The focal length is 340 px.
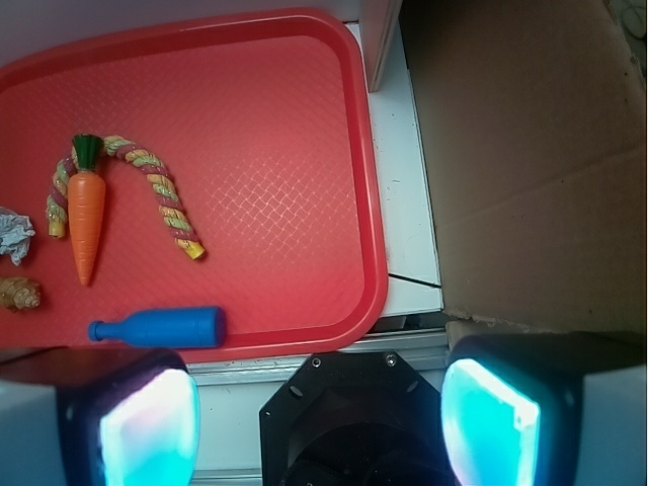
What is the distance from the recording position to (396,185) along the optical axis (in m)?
0.296

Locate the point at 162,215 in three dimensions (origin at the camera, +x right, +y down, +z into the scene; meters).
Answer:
(-0.127, -0.029, 0.289)

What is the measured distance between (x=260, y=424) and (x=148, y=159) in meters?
0.245

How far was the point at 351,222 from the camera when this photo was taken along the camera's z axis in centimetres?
29.3

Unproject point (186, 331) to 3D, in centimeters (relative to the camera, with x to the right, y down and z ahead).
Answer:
(-9.6, 6.6, 26.3)

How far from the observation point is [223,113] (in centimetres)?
30.2

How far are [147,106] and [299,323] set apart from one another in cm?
24.4

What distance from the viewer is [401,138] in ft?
0.981

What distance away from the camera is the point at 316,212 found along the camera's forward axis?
29.4cm

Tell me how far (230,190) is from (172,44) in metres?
0.155

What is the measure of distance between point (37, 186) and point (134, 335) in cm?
17.6

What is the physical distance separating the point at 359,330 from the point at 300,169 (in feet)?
0.487

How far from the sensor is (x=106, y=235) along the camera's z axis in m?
0.294

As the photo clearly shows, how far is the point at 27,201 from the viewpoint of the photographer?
0.297m

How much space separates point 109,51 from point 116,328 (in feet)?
0.854

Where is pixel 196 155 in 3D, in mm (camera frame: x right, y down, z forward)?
(-100, -84, 299)

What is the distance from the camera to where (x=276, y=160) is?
0.978ft

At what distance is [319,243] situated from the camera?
0.957 ft
